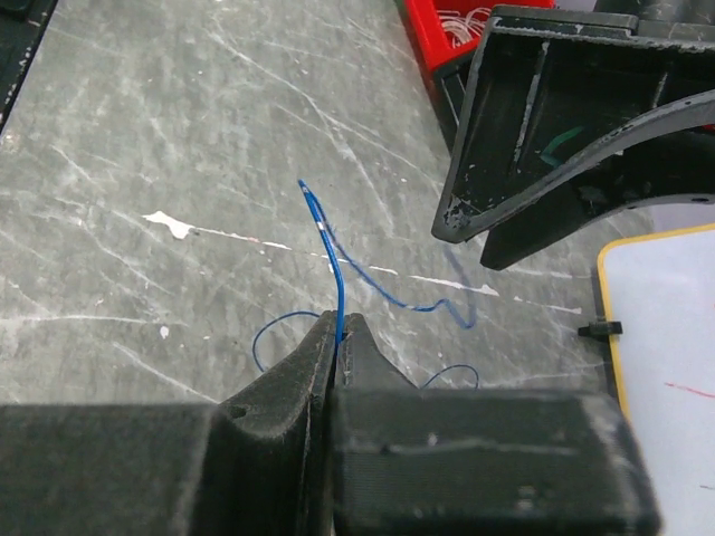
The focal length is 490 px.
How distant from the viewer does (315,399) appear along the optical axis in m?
0.083

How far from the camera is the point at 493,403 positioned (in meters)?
0.034

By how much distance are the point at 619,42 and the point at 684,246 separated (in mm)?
422

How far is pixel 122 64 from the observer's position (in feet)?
1.307

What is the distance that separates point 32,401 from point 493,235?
29.2cm

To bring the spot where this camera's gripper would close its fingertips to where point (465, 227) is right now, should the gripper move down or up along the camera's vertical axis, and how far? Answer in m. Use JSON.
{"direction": "up", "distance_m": 0.034}

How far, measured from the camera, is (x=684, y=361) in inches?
17.77

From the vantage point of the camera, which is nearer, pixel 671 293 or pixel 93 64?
pixel 93 64

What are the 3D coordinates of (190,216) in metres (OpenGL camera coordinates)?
(-0.130, 0.040, -0.377)

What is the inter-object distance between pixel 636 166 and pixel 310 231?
25.3cm

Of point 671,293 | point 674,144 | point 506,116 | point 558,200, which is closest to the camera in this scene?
point 506,116

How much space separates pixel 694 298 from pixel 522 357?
0.180 m

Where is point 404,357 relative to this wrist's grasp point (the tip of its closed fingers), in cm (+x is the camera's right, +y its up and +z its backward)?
(4.5, -5.8, -26.2)

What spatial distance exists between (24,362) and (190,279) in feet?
0.374

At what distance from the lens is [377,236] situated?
17.45 inches

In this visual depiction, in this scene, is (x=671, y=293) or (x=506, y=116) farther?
(x=671, y=293)

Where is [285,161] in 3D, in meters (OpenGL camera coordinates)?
(-0.064, 0.095, -0.431)

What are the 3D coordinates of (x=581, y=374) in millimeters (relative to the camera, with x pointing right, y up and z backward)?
(228, -108, -489)

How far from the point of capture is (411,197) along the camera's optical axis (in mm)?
478

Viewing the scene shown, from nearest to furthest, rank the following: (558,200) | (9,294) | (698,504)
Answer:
1. (558,200)
2. (9,294)
3. (698,504)

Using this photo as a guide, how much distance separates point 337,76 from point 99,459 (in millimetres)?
508

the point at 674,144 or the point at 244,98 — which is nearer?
the point at 674,144

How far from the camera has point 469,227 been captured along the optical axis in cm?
18.8

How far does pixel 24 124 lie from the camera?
349mm

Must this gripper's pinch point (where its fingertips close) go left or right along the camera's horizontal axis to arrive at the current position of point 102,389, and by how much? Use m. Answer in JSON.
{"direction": "left", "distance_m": 0.160}

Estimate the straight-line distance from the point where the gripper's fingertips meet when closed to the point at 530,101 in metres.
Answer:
0.105

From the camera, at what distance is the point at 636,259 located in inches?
19.97
